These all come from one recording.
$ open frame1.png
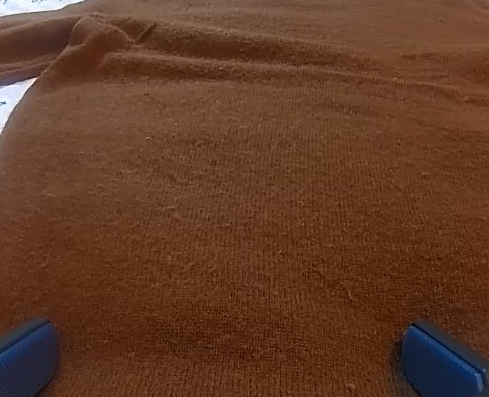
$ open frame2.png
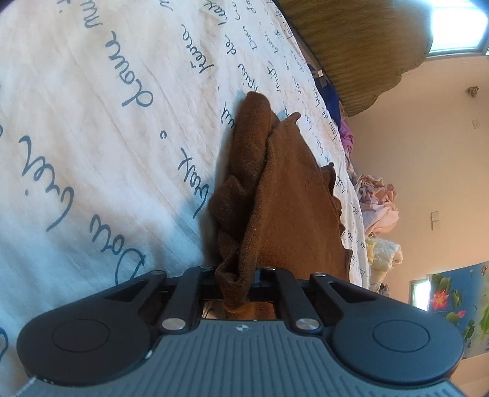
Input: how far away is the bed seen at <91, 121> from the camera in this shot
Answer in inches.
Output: 3.1 inches
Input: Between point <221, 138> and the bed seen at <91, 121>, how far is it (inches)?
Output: 3.8 inches
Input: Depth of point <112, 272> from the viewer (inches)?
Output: 3.3 inches
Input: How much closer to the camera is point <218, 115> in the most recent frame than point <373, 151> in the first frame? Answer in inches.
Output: 2.0 inches
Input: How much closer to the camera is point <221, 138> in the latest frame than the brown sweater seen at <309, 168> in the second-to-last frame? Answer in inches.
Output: 1.4 inches
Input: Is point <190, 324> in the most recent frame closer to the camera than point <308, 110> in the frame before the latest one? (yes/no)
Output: yes
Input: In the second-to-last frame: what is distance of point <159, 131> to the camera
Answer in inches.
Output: 8.7 inches
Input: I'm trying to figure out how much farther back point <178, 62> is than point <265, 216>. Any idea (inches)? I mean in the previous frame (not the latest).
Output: 4.0 inches
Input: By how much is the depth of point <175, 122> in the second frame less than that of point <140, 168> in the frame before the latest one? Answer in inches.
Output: 3.0 inches
